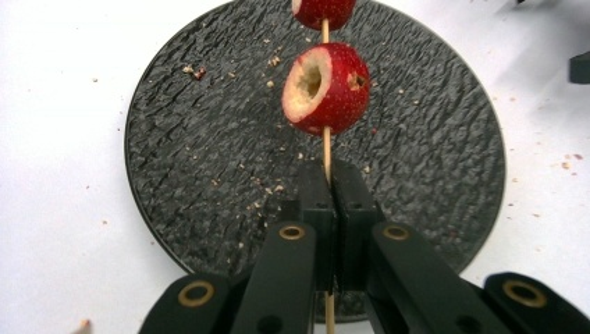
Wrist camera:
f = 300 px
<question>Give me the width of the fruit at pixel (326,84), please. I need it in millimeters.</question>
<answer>Approximately 27 mm.</answer>
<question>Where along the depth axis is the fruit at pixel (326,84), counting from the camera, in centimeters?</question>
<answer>Looks like 8.8 cm.</answer>
